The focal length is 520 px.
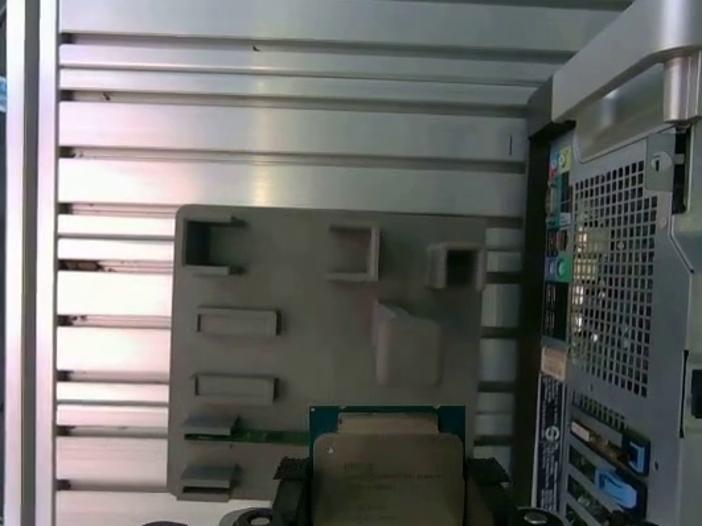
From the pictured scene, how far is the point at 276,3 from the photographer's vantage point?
37.0cm

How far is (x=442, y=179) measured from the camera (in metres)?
0.373

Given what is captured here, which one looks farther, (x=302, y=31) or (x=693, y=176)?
(x=302, y=31)

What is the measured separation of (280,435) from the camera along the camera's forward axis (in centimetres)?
36.1

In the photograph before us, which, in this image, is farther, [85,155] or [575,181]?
[85,155]

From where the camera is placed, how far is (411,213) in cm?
37.3

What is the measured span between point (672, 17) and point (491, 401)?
26.0cm

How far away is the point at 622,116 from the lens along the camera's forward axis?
0.875ft

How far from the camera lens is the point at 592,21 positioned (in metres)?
0.372

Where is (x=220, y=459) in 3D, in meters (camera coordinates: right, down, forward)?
(-0.093, 0.139, 0.365)

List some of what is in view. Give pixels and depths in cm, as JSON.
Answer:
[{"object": "cpu", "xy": [386, 502], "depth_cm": 14.1}, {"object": "grey holder plate", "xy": [332, 338], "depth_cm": 36.7}]

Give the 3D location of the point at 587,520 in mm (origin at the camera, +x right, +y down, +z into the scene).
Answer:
(147, 160, 316)

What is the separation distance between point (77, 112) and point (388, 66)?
0.723ft

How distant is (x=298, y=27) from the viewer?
371 mm

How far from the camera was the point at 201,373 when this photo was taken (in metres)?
0.359

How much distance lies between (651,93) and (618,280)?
0.091 metres

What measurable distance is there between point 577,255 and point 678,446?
0.131 meters
